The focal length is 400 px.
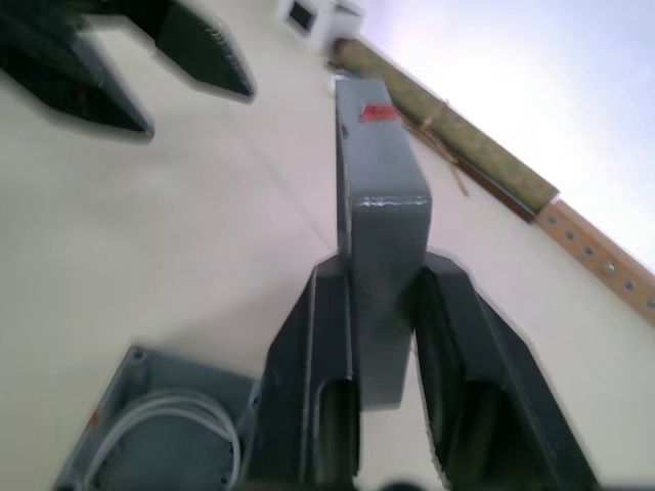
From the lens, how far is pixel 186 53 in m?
0.19

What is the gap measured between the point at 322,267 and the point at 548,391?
5.0 centimetres

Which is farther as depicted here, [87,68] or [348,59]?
[348,59]

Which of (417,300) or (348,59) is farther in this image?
(348,59)

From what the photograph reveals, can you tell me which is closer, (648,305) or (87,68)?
(87,68)

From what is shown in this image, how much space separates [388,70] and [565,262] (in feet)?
1.29

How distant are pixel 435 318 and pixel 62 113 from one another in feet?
0.50

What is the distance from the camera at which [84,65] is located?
0.13m

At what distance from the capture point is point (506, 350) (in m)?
0.06

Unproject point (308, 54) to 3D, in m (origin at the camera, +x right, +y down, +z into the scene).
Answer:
(-0.032, -0.316, 0.662)

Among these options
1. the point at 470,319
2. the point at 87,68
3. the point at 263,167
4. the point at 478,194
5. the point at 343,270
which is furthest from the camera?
the point at 478,194

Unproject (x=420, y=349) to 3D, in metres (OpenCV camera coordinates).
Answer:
(0.020, 0.023, 0.085)

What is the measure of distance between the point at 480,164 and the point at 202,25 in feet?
1.60

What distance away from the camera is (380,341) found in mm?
91

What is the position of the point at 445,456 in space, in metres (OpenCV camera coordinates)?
(0.021, 0.037, 0.069)

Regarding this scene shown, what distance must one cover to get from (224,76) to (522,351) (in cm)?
17.8

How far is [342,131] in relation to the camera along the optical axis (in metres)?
0.10

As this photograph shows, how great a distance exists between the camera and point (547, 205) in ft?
1.78

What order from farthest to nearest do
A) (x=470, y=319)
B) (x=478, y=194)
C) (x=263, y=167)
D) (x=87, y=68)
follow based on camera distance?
(x=478, y=194)
(x=263, y=167)
(x=87, y=68)
(x=470, y=319)

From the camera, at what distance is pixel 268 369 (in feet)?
0.21

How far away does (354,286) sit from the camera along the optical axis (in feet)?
0.27

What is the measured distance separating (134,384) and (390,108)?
0.15 metres

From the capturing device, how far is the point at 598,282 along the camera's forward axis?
1.697ft
